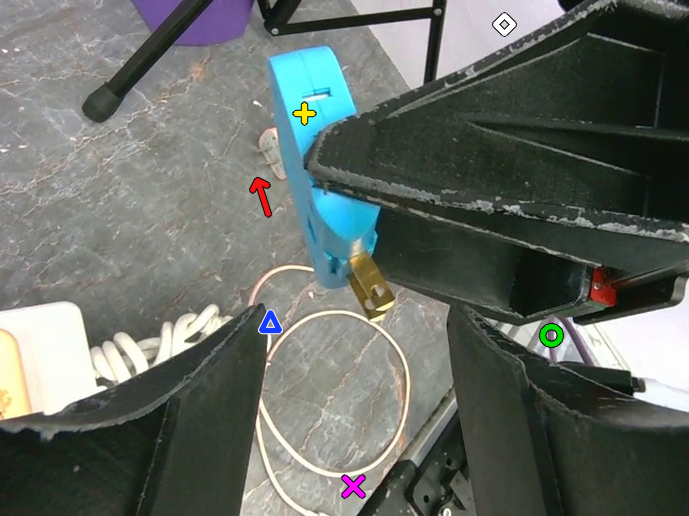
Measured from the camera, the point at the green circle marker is 55.1 centimetres away.
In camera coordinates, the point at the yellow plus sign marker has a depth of 11.2 centimetres.
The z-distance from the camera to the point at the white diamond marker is 53.4 centimetres.
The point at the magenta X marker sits 35.0 centimetres from the camera.
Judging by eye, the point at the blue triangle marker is 36.2 centimetres from the camera.
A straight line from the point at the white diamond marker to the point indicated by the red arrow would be 35.8 centimetres long.
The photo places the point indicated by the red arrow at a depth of 40.3 centimetres.
